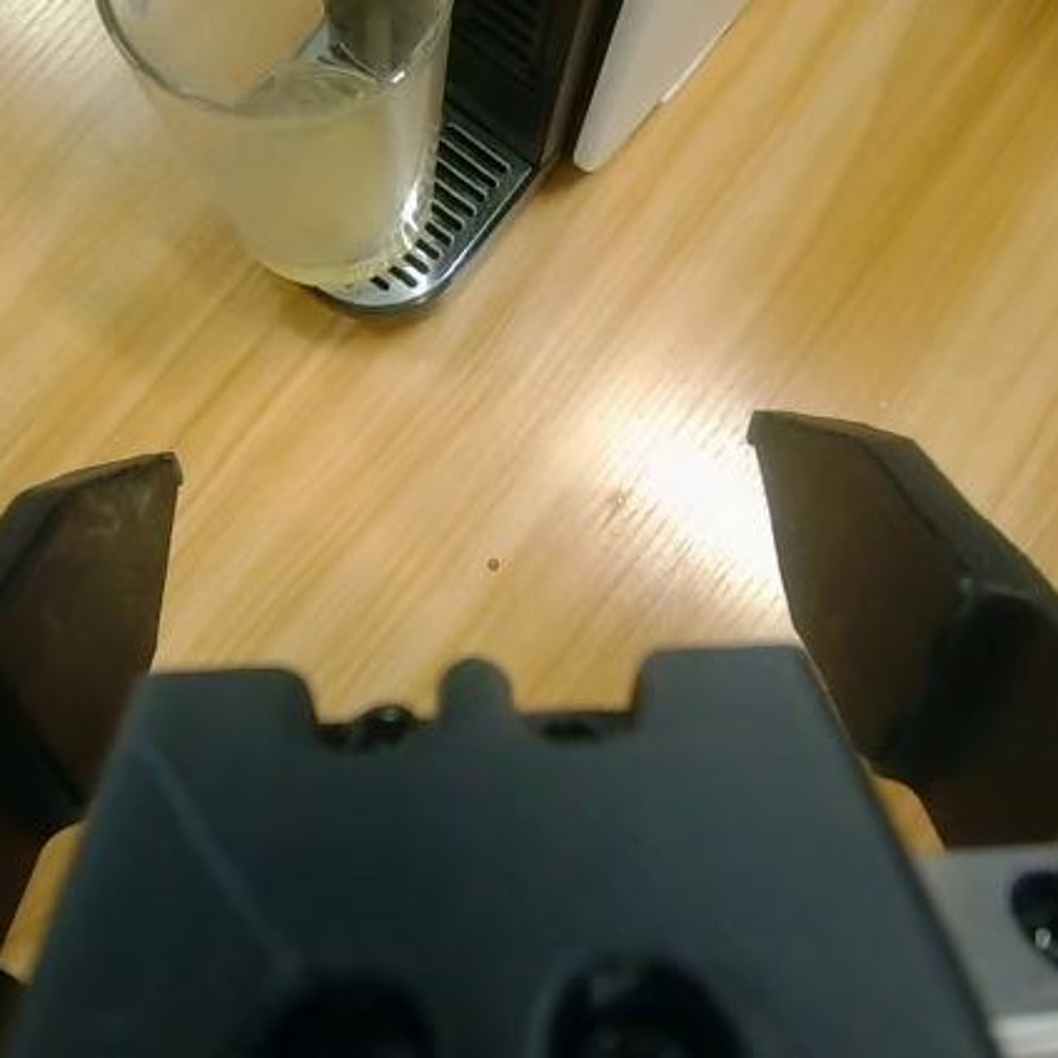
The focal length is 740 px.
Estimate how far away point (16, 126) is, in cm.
25.4
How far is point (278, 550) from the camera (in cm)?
24.1
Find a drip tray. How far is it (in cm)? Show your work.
Pixel: (480, 178)
Edge pixels: (373, 312), (493, 140)
Span in pixels = √((493 - 373)² + (312 - 140)²) = 210 px
Physical span ≈ 6.8 cm
Distance from the camera = focal length × physical span / span in pixels = 740 × 6.8 / 210 = 24.0 cm
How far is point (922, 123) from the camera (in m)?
0.273
